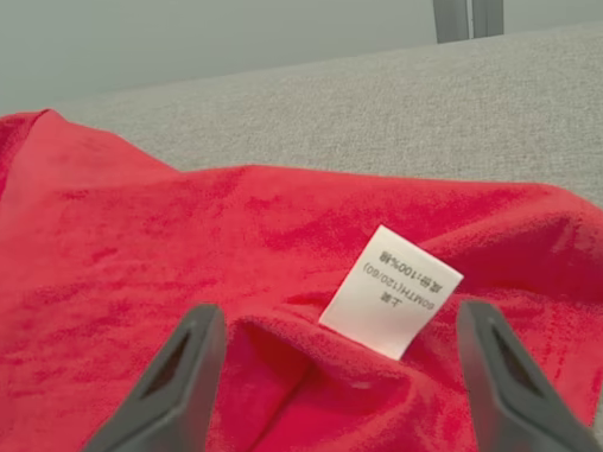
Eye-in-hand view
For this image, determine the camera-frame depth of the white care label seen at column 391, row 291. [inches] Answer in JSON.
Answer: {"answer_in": 6.2}
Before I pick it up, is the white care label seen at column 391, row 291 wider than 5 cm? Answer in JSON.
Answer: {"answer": false}
